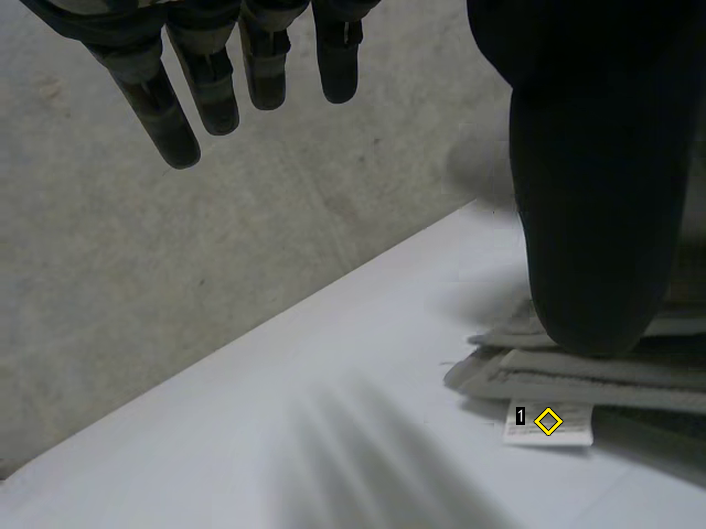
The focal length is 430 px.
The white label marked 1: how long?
43 mm.
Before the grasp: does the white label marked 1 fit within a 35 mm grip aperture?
Yes.
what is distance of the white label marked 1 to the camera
212 mm.
